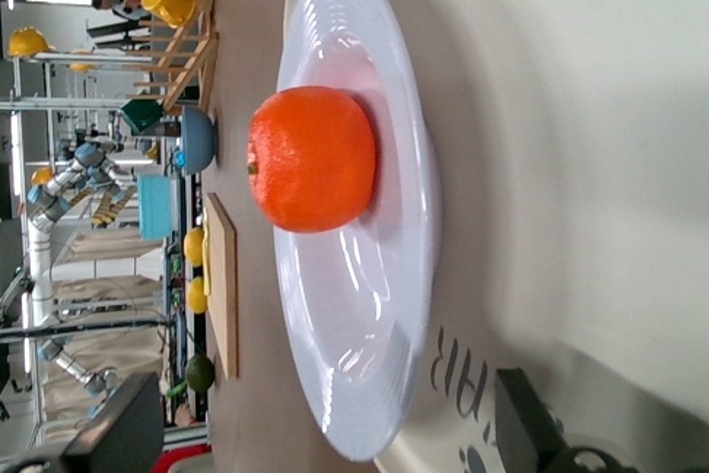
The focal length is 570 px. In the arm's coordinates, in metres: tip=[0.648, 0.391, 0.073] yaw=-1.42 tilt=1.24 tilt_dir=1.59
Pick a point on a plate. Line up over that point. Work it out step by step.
Plate: at (363, 302)
Where the gripper would land: (520, 350)
Offset right in the picture: about -0.130 m
Offset up in the picture: about -0.010 m (measured parallel to the ground, though from here the point appears above the landing spot)
Picture right, in the arm's axes = (cos(yaw), sin(yaw)) = (cos(-1.42), sin(-1.42)) = (0.150, -0.989)
Picture up, in the arm's axes = (-sin(yaw), cos(yaw)) = (0.989, 0.150)
Move = offset right * picture right + offset up * picture up = -0.130 * (0.150, -0.989) + (-0.010) * (0.989, 0.150) = (-0.029, 0.127) m
Goal = tip + move = (0.648, 0.391) + (-0.029, 0.127) = (0.619, 0.518) m
Length of the move = sqrt((-0.029)^2 + 0.127^2) = 0.130 m
Lined up before the move (within 0.02 m)? 0.130 >= 0.02, so no
